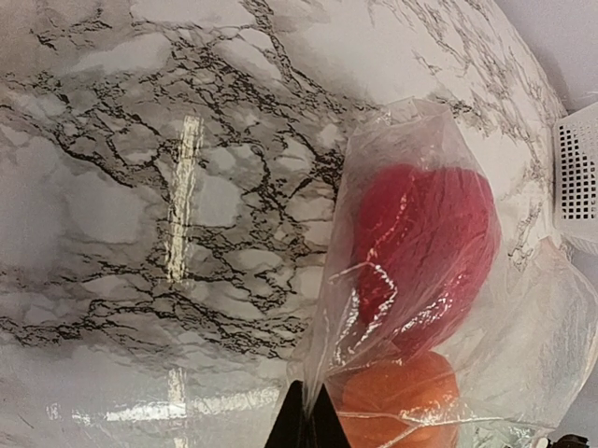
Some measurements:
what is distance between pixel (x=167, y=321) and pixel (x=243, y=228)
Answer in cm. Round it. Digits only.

5

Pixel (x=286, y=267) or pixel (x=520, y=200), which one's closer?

pixel (x=286, y=267)

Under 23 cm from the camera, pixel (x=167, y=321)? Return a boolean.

True

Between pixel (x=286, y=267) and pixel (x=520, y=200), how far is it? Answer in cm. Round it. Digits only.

31

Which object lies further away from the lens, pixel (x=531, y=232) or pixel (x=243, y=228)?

pixel (x=531, y=232)

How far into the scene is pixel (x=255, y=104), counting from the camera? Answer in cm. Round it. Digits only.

13

